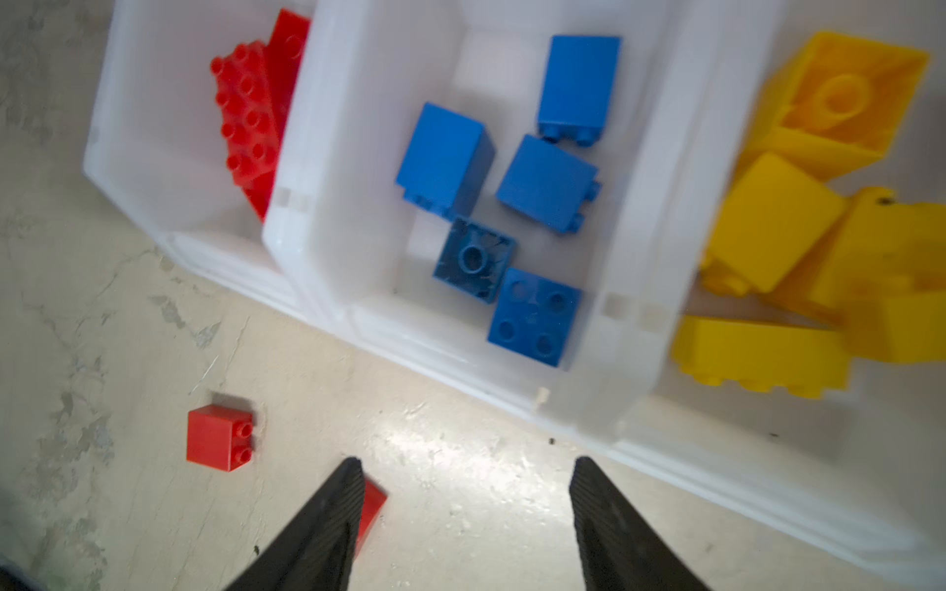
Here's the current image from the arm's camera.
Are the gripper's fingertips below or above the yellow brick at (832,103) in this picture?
Below
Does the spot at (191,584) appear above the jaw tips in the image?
No
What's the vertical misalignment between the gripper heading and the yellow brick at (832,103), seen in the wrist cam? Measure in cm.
Up by 9.0 centimeters
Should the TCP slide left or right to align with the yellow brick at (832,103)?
Right
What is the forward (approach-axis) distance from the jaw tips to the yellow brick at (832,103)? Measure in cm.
About 6.3 centimeters
